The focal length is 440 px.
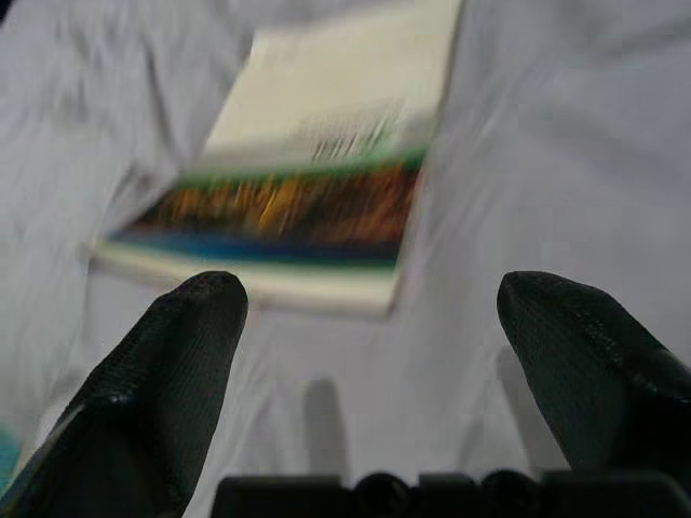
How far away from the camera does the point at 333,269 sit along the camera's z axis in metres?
0.206

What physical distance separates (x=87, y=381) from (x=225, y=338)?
0.098ft

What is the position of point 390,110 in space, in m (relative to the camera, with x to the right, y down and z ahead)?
(0.027, -0.090, 0.269)

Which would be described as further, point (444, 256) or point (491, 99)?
point (491, 99)

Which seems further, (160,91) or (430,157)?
(160,91)

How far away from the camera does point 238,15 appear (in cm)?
43.1

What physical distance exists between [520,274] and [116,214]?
0.348 m

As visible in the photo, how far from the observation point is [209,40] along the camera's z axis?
1.415 ft

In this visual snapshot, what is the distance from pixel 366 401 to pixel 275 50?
1.060 feet

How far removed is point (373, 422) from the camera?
157 mm

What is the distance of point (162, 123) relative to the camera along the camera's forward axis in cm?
39.5

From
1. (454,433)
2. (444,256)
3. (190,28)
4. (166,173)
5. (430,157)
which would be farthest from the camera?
(190,28)

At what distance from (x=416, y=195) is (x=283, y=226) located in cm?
7.5

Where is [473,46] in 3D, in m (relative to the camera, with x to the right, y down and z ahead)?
(0.078, -0.129, 0.266)

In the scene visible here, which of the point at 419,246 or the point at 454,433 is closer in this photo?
the point at 454,433

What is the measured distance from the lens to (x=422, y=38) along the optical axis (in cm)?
29.5

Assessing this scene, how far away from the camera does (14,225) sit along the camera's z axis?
428mm

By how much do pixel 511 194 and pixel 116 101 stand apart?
440 millimetres

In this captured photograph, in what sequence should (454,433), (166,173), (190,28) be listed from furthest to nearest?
1. (190,28)
2. (166,173)
3. (454,433)

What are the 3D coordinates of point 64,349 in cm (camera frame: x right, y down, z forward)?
(-20.6, 6.7, 31.8)

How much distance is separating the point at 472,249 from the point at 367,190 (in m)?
0.078

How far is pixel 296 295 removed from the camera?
20.5 centimetres

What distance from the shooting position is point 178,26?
0.472 meters
